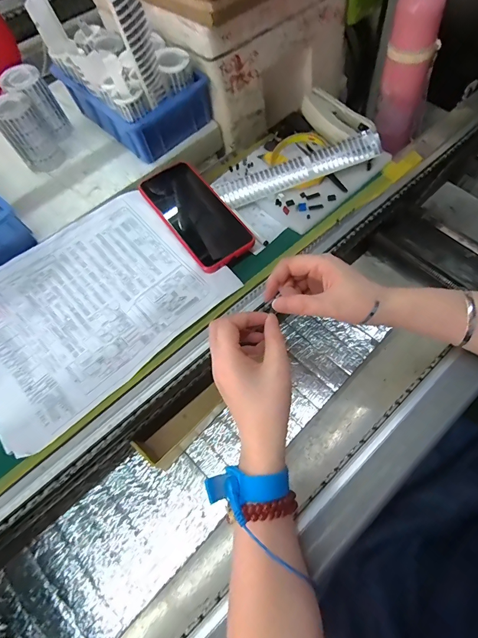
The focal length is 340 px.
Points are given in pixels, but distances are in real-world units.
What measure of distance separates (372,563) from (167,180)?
60.7 centimetres

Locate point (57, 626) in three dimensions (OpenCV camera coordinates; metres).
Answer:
(-0.198, 0.340, 0.376)

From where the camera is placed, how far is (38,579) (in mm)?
399

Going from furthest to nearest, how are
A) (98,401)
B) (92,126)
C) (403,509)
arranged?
(92,126)
(403,509)
(98,401)

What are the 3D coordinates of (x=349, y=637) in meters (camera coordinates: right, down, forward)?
(0.128, 0.367, 0.361)

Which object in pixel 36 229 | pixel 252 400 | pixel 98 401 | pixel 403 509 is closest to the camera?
pixel 252 400

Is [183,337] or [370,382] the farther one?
[370,382]

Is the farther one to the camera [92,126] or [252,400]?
[92,126]

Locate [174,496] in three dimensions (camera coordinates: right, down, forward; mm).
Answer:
(-79, 221, 418)

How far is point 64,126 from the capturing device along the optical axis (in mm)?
536

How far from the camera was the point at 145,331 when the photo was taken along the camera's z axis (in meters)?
0.396

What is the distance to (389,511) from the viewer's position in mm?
410

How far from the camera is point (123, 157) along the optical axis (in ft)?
1.655

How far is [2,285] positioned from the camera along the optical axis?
419 millimetres

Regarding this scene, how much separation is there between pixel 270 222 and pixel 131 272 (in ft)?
0.632

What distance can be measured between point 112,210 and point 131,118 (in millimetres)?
112

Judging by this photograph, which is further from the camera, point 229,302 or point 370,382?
point 370,382

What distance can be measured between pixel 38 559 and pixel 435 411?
1.572ft

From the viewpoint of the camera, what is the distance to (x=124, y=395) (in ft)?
1.219

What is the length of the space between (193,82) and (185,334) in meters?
0.343

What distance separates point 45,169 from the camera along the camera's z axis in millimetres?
511

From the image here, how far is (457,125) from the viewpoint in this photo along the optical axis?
0.503 m

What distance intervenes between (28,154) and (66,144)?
6.3 centimetres
